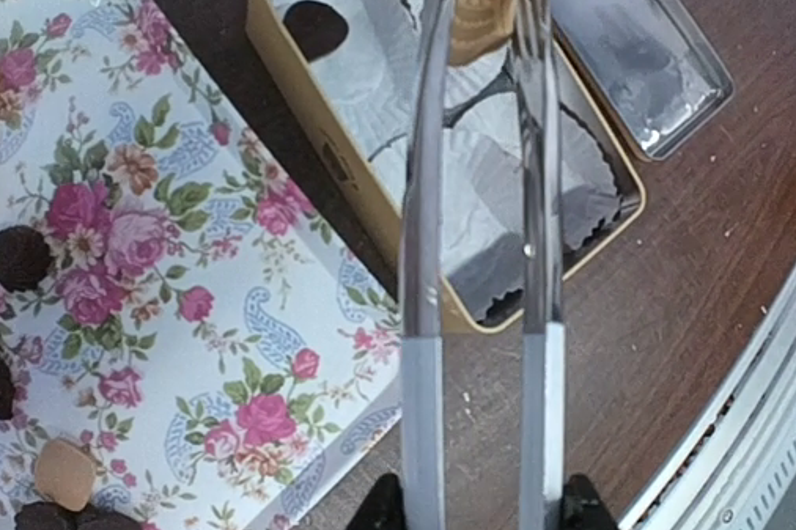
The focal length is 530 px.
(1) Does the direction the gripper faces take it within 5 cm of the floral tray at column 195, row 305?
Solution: No.
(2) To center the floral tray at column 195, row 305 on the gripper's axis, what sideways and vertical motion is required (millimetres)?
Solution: 120 mm to the left, 27 mm down.
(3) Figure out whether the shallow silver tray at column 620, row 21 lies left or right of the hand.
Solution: Right.
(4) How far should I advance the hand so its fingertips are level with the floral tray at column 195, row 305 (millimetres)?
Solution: 104 mm.
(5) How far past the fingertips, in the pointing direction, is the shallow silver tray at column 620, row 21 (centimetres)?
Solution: 30.4 cm.
